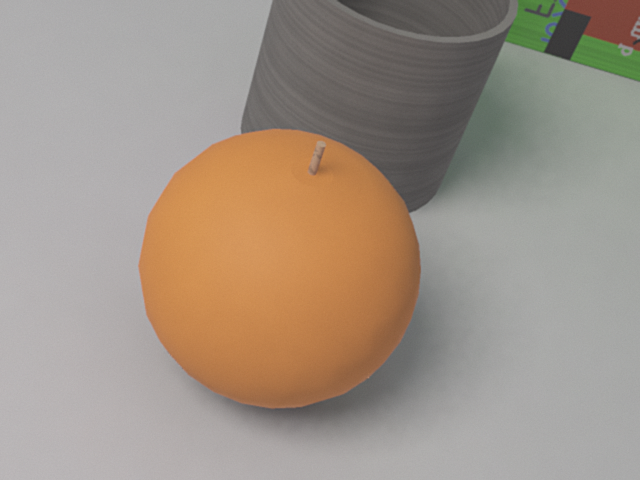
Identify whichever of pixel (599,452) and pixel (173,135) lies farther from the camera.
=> pixel (173,135)
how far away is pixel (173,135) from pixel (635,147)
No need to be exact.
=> 8 inches
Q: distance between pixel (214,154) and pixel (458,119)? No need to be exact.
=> 5 inches
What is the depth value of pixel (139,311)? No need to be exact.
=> 13 inches
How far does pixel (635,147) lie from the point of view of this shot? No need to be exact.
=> 19 inches
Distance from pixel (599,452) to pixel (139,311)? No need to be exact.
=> 6 inches
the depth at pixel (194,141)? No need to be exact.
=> 16 inches
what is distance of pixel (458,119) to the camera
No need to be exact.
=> 15 inches
